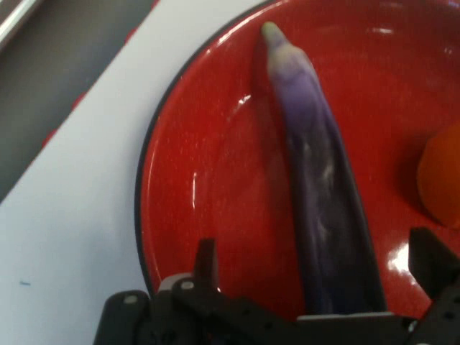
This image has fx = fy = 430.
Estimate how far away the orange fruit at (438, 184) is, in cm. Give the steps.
Physical size ≈ 4.7 cm
Opposite edges: (438, 133), (438, 220)
Apparent size = 220 - 133 = 87 px
Distance from the camera = focal length × physical size / apparent size = 430 × 4.7 / 87 = 23.2 cm
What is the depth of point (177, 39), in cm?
27.0
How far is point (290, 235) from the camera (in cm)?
24.4
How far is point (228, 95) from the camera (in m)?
0.252
